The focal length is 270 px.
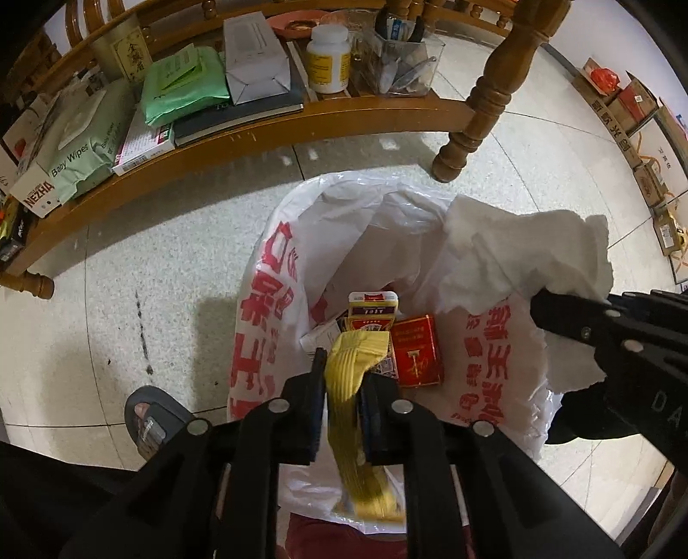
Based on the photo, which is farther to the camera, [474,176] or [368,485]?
[474,176]

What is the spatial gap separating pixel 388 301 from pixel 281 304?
0.150m

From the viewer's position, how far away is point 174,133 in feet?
0.699

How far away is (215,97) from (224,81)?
2.0 centimetres

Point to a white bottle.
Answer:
(329,60)

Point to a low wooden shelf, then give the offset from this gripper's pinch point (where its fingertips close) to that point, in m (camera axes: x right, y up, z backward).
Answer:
(258, 124), offset (-0.090, 0.213, -0.105)

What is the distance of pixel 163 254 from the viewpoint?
0.372 m

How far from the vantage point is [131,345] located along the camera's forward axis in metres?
0.333

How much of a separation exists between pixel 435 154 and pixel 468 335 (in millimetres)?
383

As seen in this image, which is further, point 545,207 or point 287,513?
point 545,207

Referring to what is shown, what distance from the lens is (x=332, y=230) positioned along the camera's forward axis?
0.672 ft

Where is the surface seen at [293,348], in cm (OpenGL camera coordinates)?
(-4.7, -5.9, -25.3)

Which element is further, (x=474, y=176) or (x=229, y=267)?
(x=474, y=176)

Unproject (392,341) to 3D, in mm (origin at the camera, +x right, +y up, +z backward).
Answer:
(62, -64, -318)

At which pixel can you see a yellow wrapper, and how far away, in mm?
(350,387), 91 mm

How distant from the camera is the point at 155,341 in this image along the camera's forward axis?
1.116ft

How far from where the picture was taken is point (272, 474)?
0.052m

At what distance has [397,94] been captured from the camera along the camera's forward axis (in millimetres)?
258

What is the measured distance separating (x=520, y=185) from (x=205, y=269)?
2.183 feet

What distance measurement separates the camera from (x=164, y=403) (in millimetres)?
300

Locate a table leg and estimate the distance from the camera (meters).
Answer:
(486, 107), 0.258 meters
